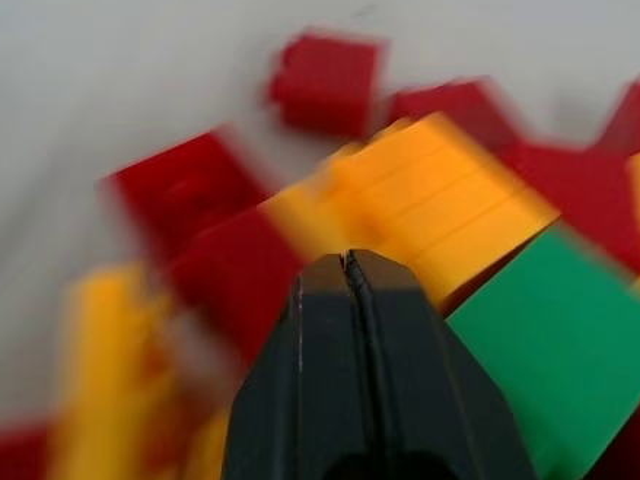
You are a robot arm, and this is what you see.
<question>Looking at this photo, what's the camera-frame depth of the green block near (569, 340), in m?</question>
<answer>0.098 m.</answer>
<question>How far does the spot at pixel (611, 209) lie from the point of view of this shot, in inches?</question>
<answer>4.9 in.</answer>
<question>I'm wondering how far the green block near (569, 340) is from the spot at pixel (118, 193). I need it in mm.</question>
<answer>97 mm.</answer>
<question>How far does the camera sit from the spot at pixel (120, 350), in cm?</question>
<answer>9.7 cm.</answer>
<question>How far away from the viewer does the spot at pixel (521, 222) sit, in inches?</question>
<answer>4.6 in.</answer>
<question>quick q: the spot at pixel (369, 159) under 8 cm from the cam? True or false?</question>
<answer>False.</answer>
